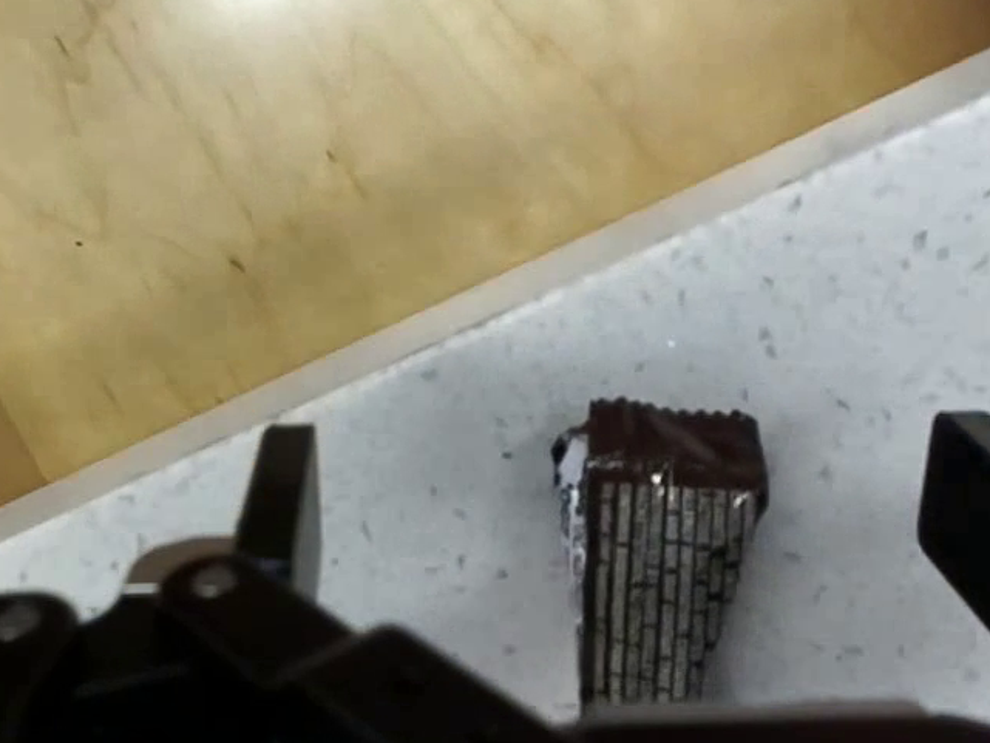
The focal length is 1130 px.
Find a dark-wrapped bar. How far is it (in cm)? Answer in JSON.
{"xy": [667, 564], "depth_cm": 18.4}
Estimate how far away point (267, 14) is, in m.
0.346
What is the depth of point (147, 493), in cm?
22.4
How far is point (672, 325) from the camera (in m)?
0.200
